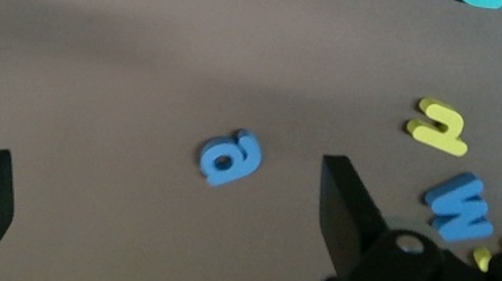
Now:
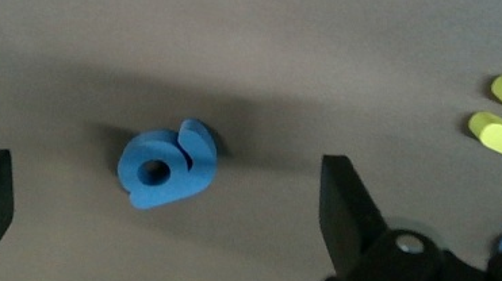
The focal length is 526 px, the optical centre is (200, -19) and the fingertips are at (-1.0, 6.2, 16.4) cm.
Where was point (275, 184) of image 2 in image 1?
[295, 167]
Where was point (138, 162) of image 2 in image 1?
[213, 157]
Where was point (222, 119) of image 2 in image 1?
[264, 127]
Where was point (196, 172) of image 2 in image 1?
[249, 161]
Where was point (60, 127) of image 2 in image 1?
[164, 137]
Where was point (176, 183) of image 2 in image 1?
[236, 169]
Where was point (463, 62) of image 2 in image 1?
[403, 91]
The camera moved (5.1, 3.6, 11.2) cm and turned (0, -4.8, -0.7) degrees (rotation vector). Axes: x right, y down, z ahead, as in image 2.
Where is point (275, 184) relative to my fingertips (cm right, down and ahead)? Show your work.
Match in image 1: (295, 167)
Lens distortion: small
With the camera's turn undone = (295, 167) rotated by (0, 4.8, 0.7) degrees = (339, 172)
Disparity in x = 339 − 275 = 64 px
Pixels from centre = 339 − 200 = 139 px
Depth = (focal length × move right − pixels from centre × move ahead) / disparity = (526 × 5.1 − 139 × 11.2) / 64 = (2682.6 − 1556.8) / 64 = 1125.8 / 64 = 17.6 cm
Right of the camera = (x − centre x) × depth / focal length = (275 − 200) × 17.6 / 526 = 2.5 cm
Down from the camera = (y − centre y) × depth / focal length = (184 − (-19)) × 17.6 / 526 = 6.8 cm
Offset = (right, down, depth) − fingertips = (2.5, 6.8, 17.6) − (-1.0, 6.2, 16.4) = (3.5, 0.6, 1.2) cm
Is that point where the fingertips would close? maybe
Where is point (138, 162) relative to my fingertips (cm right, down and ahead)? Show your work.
Match in image 1: (213, 157)
Lens distortion: small
With the camera's turn undone = (213, 157) rotated by (0, 4.8, 0.7) degrees = (255, 158)
Disparity in x = 255 − 138 = 117 px
Pixels from centre = 255 − 200 = 55 px
Depth = (focal length × move right − pixels from centre × move ahead) / disparity = (526 × 5.1 − 55 × 11.2) / 117 = (2682.6 − 616) / 117 = 2066.6 / 117 = 17.7 cm
Right of the camera = (x − centre x) × depth / focal length = (138 − 200) × 17.7 / 526 = -2.1 cm
Down from the camera = (y − centre y) × depth / focal length = (162 − (-19)) × 17.7 / 526 = 6.1 cm
Offset = (right, down, depth) − fingertips = (-2.1, 6.1, 17.7) − (-1.0, 6.2, 16.4) = (-1.1, -0.1, 1.3) cm
Is that point where the fingertips would close? maybe
